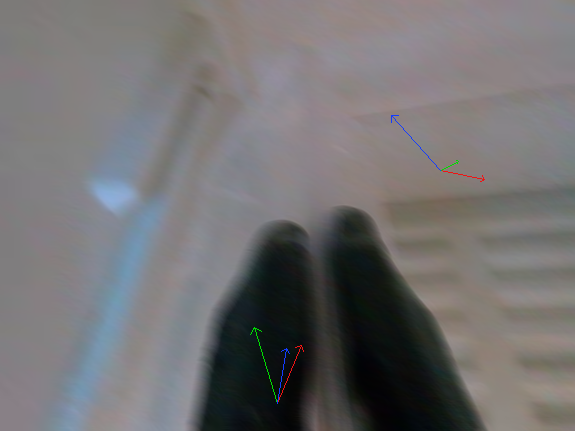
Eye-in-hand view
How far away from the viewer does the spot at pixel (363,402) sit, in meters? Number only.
0.059
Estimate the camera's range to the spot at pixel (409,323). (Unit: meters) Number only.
0.059
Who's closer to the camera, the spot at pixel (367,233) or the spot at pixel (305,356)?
spot at pixel (305,356)
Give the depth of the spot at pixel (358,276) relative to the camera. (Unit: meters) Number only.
0.066
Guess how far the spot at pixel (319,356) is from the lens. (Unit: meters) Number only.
0.067
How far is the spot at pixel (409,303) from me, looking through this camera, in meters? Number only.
0.062
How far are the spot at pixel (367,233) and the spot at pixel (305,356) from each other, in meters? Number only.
0.032
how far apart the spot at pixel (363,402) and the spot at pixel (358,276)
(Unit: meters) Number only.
0.021
